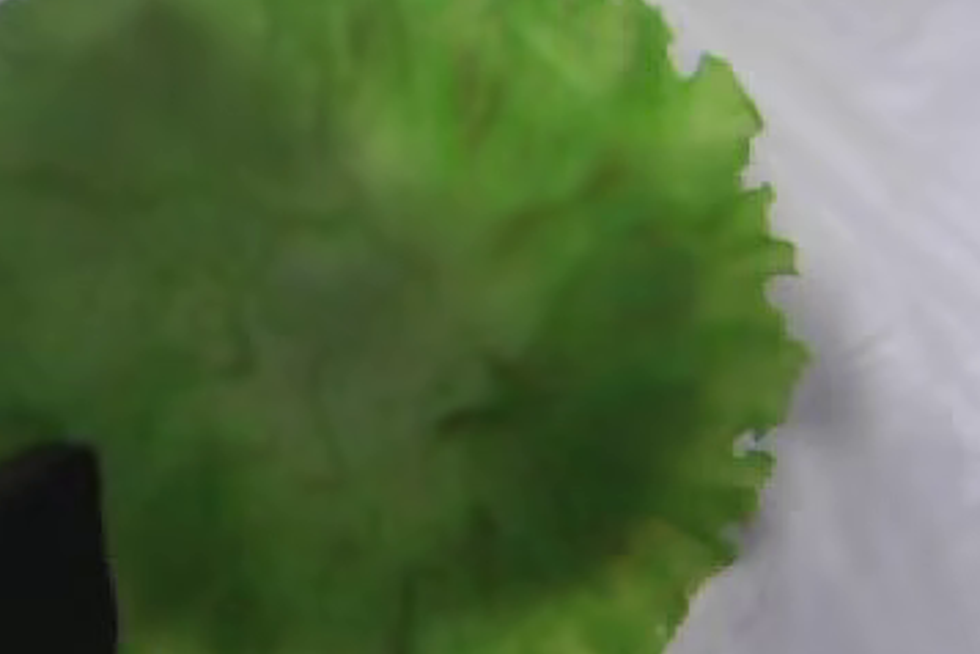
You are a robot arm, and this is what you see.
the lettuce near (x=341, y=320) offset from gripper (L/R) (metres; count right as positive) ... -0.03
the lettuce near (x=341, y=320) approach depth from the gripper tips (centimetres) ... 5
